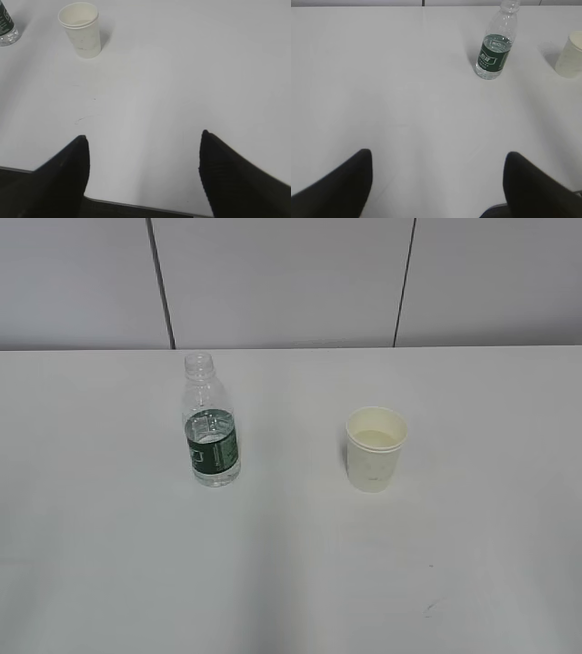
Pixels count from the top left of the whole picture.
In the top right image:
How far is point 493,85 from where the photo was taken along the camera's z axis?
1.625 feet

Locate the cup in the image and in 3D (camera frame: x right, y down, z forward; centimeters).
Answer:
(570, 55), at (28.5, -10.1, 48.2)

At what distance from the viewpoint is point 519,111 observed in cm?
45.3

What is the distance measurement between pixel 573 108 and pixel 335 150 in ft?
1.530

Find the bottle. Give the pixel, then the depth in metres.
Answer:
(495, 54), 0.445 metres

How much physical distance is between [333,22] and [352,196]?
2.063ft

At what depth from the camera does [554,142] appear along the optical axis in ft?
1.347

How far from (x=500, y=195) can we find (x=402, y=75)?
1.010ft

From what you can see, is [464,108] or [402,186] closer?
[402,186]

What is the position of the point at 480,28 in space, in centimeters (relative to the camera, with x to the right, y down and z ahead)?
(12.2, -21.1, 63.8)

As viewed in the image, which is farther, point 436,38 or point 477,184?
point 436,38

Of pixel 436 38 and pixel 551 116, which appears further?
pixel 436 38

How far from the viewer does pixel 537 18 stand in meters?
0.693

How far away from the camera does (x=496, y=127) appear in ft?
1.391

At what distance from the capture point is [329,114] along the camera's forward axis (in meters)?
0.417

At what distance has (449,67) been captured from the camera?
1.715ft

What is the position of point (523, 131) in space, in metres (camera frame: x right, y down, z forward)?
(0.161, 0.054, 0.421)

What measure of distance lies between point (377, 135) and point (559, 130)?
0.340m

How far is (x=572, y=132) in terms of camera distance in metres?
0.427
